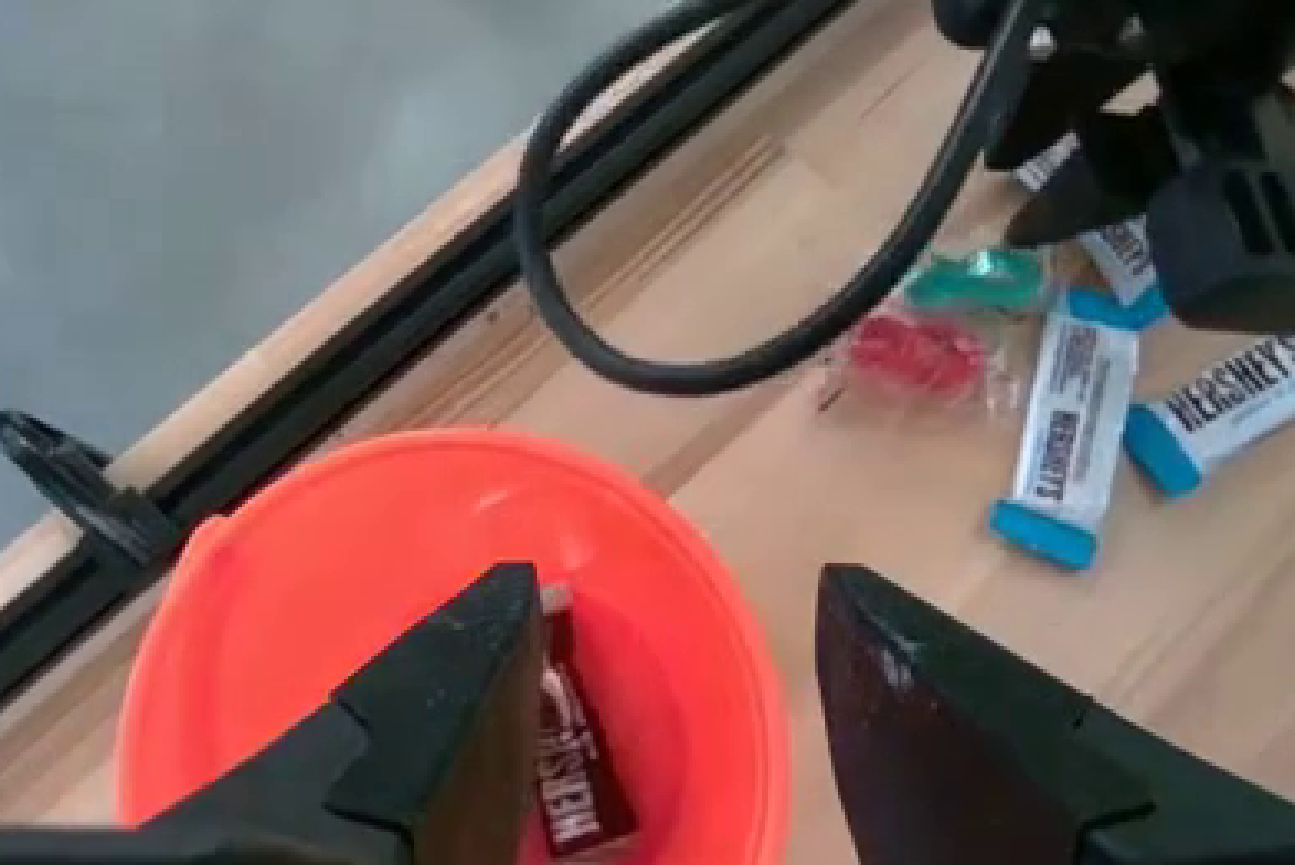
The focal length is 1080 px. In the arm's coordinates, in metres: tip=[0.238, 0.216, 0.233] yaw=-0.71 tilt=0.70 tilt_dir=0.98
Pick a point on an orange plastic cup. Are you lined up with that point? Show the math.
Orange plastic cup: pixel (375, 528)
Where the gripper would land if lowered vertically: (702, 728)
Offset right in the picture: about -0.077 m
Offset up in the picture: about 0.047 m
Picture right, in the arm's axes = (cos(yaw), sin(yaw)) = (cos(-0.71), sin(-0.71)) = (0.758, -0.652)
Picture up, in the arm's axes = (-sin(yaw), cos(yaw)) = (0.652, 0.758)
Move = offset right * picture right + offset up * picture up = -0.077 * (0.758, -0.652) + 0.047 * (0.652, 0.758) = (-0.028, 0.086) m
New position = tip + move = (0.238, 0.216) + (-0.028, 0.086) = (0.210, 0.302) m
Distance to move = sqrt((-0.028)^2 + 0.086^2) = 0.090 m
Lined up (within 0.02 m)? 0.090 >= 0.02, so no
